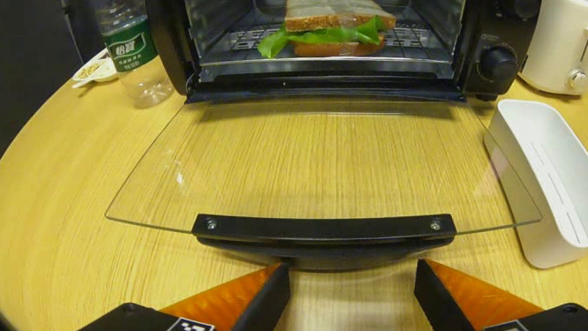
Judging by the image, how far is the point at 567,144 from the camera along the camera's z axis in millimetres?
137

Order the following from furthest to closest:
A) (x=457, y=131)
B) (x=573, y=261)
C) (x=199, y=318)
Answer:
(x=457, y=131) > (x=573, y=261) > (x=199, y=318)

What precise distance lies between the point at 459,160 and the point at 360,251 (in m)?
0.128

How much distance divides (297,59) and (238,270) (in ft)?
0.649

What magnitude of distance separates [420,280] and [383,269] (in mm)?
29

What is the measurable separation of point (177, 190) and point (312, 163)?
0.370ft

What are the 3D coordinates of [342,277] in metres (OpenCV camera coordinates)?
(0.025, 0.076, 0.154)

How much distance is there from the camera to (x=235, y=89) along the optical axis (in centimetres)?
25.6

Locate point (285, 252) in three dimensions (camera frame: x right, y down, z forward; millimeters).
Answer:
(-6, 50, 139)

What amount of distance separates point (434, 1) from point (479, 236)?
10.11 inches

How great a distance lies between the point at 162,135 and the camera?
269 mm

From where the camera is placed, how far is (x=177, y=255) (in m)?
0.175

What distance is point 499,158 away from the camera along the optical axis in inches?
6.64

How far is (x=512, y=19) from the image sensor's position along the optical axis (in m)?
0.143

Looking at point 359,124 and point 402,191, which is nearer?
point 402,191

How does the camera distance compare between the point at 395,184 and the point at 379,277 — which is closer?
the point at 379,277

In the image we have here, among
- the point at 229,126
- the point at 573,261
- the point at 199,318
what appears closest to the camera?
the point at 199,318

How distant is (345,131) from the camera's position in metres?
0.236

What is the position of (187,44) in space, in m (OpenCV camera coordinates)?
(-0.105, -0.121, 0.227)

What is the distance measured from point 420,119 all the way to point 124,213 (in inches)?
10.92

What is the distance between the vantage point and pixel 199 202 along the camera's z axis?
0.672 feet

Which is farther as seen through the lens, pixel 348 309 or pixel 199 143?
pixel 199 143

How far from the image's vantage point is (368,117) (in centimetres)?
24.4
